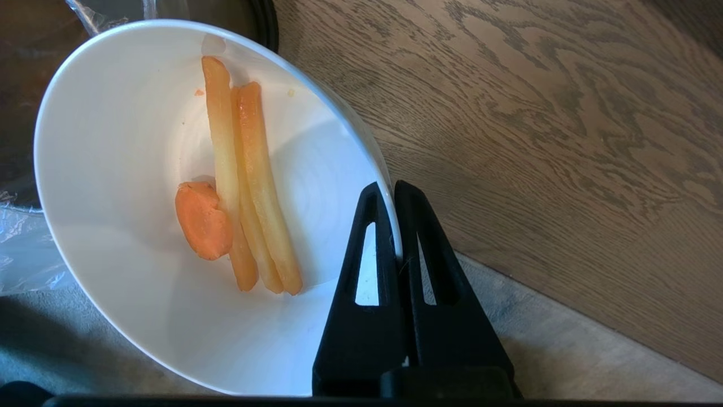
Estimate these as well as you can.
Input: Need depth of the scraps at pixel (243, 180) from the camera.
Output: About 0.133m
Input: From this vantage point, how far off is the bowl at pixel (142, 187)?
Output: About 0.140m
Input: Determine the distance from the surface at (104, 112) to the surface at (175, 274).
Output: About 0.068m
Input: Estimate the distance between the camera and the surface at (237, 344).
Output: About 0.140m
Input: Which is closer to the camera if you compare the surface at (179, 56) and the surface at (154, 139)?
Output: The surface at (179, 56)
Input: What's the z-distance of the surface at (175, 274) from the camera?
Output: About 0.149m
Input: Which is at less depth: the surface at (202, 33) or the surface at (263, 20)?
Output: The surface at (202, 33)
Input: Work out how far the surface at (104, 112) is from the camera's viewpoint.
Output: About 0.116m
